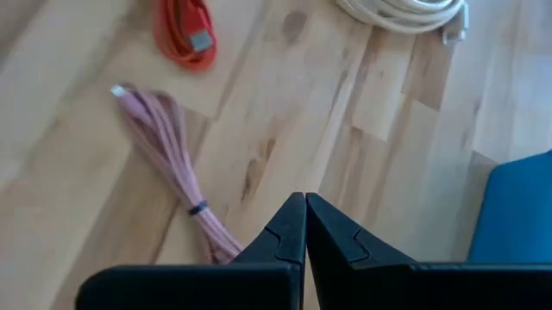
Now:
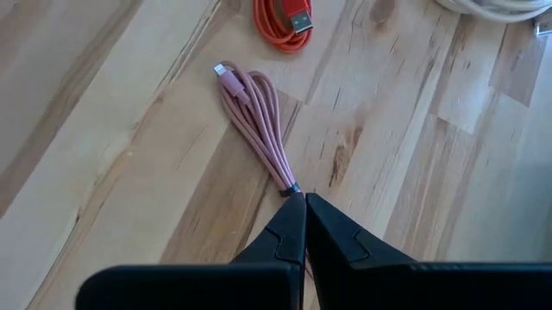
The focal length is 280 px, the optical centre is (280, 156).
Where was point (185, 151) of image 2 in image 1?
[86, 176]
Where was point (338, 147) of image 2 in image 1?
[251, 162]
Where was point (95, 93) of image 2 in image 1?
out of view
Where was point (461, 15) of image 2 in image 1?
[373, 27]
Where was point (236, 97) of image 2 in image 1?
[138, 119]
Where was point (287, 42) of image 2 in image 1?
[191, 60]
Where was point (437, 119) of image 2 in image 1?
[351, 128]
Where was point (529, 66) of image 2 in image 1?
[438, 73]
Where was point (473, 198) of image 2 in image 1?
[389, 202]
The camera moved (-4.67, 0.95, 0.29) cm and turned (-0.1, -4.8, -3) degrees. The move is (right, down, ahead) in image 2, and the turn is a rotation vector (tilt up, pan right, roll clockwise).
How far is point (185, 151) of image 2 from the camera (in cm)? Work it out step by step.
Same point in image 1: (86, 176)
Lens distortion: small
Without the rotation = (86, 176) rotated by (0.1, 4.8, 3) degrees = (118, 165)
Shift in x = 118 - 185 = -67 px
Pixels from centre = 118 - 280 = -162 px
Depth = (focal length · move right - pixels from centre · move ahead) / shift = (280 · (-4.67) - (-162) · 0.29) / (-67) = (-1307.6 - (-46.98)) / (-67) = -1260.62 / (-67) = 18.8 cm
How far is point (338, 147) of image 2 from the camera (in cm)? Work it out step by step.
Same point in image 1: (251, 162)
Lens distortion: small
Without the rotation = (251, 162) rotated by (0.1, 4.8, 3) degrees = (274, 161)
Shift in x = 274 - 338 = -64 px
Pixels from centre = 274 - 280 = -6 px
Depth = (focal length · move right - pixels from centre · move ahead) / shift = (280 · (-4.67) - (-6) · 0.29) / (-64) = (-1307.6 - (-1.74)) / (-64) = -1305.86 / (-64) = 20.4 cm
